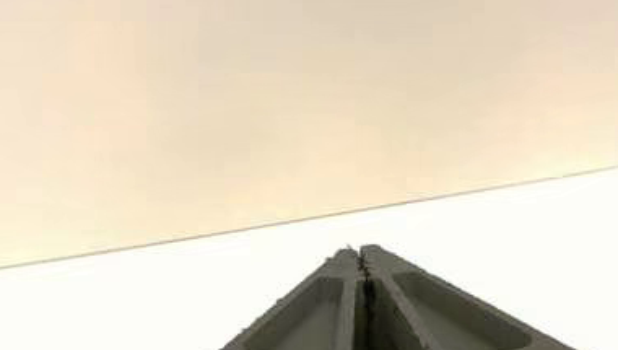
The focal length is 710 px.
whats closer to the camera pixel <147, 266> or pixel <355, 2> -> Depth-wise, of pixel <147, 266> and pixel <355, 2>, the nearer is pixel <355, 2>.
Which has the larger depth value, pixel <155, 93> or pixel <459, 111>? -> Of pixel <155, 93> and pixel <459, 111>, the one farther from the camera is pixel <459, 111>.
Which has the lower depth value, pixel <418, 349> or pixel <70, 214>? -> Of pixel <418, 349> and pixel <70, 214>, the lower depth value goes to pixel <418, 349>.
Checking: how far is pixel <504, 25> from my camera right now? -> Relative to the camera, pixel <504, 25> sits at a depth of 24.1in.
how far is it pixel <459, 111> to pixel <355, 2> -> Taking depth into account, pixel <459, 111> and pixel <355, 2> are 6.6in apart.
